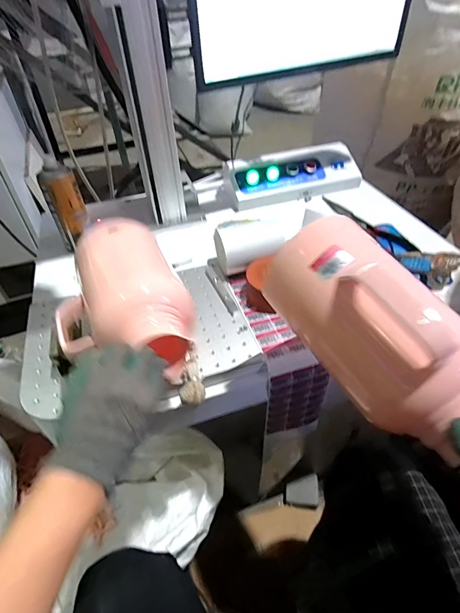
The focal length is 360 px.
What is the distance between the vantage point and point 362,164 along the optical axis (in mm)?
1285

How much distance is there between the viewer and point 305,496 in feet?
2.90

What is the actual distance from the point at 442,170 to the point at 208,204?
2.783 ft

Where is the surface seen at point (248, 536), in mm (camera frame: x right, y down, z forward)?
(43, 531, 837)

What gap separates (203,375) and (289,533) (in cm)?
54.7

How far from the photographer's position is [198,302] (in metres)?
0.62

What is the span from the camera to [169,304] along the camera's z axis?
0.43 m

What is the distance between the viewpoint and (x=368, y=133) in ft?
4.04

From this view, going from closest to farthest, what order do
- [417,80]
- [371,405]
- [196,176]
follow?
[371,405]
[417,80]
[196,176]

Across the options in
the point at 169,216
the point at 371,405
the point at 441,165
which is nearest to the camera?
the point at 371,405

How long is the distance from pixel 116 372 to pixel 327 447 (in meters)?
0.75

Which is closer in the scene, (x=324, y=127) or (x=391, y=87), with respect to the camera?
(x=391, y=87)

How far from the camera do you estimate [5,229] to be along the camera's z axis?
118.0 centimetres

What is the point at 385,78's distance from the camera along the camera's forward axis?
42.28 inches

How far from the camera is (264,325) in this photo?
57.4 centimetres

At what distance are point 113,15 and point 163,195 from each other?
294mm

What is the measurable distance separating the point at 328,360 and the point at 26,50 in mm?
2230

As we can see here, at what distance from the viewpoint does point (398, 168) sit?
1.21m

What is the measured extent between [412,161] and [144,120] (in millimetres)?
916

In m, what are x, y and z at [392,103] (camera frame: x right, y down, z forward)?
(0.489, -0.613, 1.094)

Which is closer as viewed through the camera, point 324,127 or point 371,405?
point 371,405

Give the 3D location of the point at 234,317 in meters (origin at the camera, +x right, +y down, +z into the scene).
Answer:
(0.008, 0.018, 0.582)
